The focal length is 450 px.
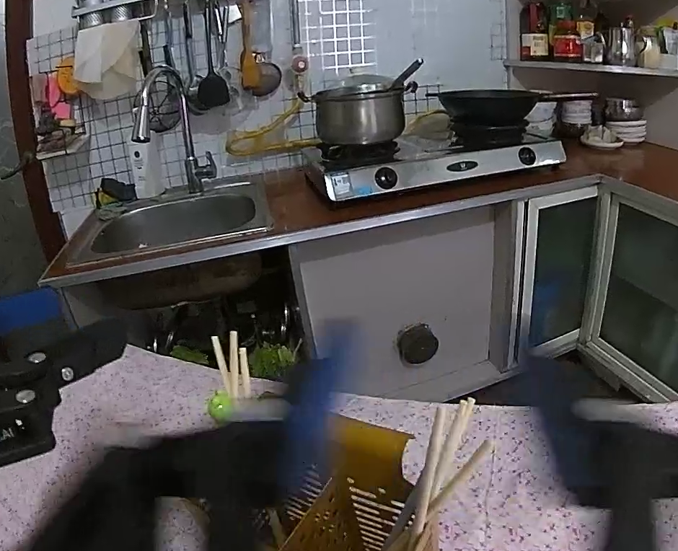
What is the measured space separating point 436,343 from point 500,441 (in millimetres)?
882

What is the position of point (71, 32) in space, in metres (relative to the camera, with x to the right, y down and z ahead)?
(-0.928, -0.723, 1.103)

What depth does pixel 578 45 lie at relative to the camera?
1262 mm

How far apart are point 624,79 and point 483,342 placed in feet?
4.015

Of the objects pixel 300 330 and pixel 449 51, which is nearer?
pixel 300 330

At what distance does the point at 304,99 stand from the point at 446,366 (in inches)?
37.36

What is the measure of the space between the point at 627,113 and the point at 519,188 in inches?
31.98

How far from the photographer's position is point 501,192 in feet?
3.492

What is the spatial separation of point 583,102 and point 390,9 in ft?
2.804

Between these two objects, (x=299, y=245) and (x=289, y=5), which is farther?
(x=289, y=5)

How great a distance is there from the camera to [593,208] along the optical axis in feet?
3.864

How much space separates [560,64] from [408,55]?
1.821 feet

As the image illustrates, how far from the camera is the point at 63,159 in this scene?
128.6 cm

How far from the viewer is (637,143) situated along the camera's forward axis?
55.39 inches

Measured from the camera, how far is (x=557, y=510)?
327mm

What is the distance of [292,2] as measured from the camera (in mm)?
1234

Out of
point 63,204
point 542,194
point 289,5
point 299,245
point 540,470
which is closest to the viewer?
point 540,470

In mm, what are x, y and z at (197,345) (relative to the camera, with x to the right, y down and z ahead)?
(-447, 226, 1336)

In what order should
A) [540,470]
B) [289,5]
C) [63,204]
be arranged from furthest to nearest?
[63,204], [289,5], [540,470]

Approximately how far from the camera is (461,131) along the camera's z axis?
1.248m

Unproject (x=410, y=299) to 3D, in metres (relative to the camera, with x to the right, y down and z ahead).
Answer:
(0.195, 0.067, 1.214)

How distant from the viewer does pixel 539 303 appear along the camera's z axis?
129.3cm
